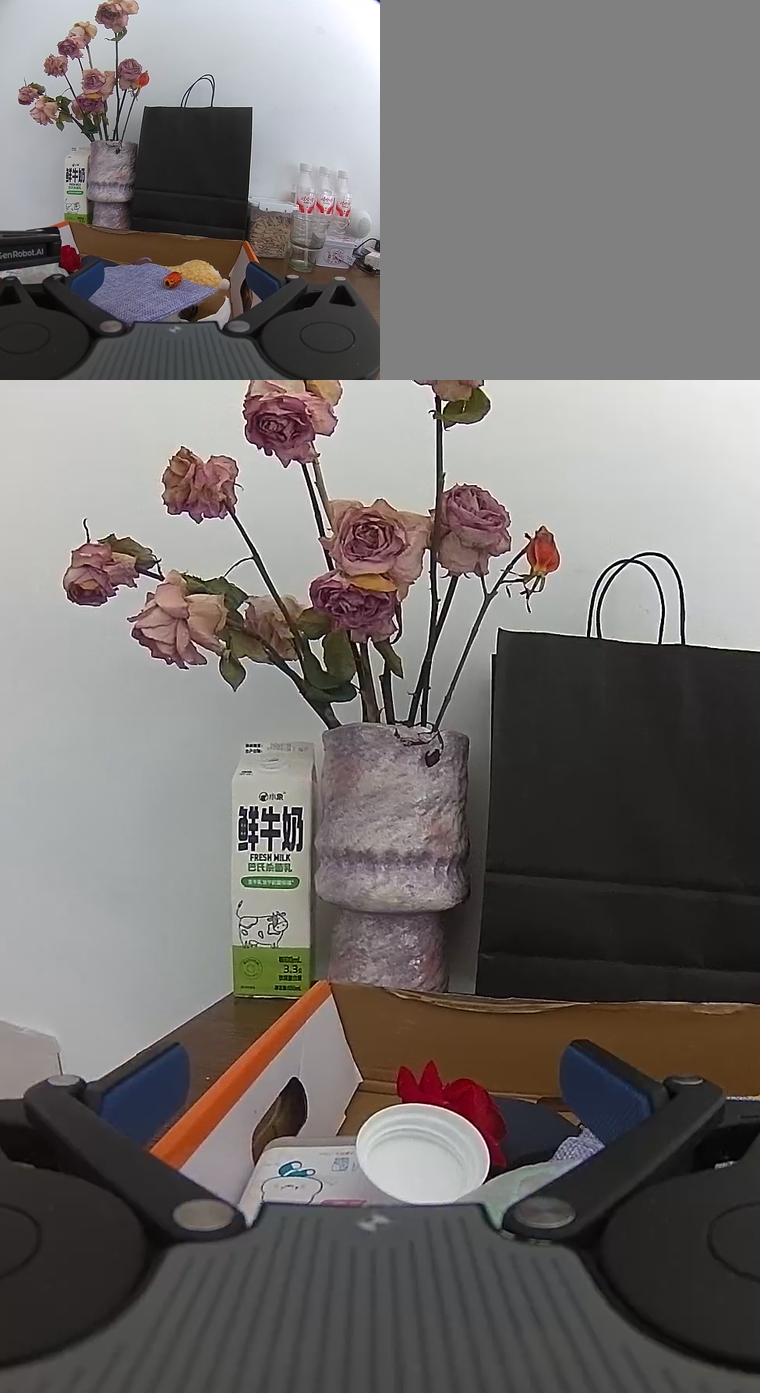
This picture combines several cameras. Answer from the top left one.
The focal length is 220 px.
Need the farther of the yellow plush at <199, 270> and pixel <358, 212> from the camera.

pixel <358, 212>

Of the two, the tin at <336, 251> and the dried orange bud at <171, 278>, which one is farther back?

the tin

What depth does the camera see the purple cloth at <146, 289> at? Measure in inches.

approx. 6.9 inches

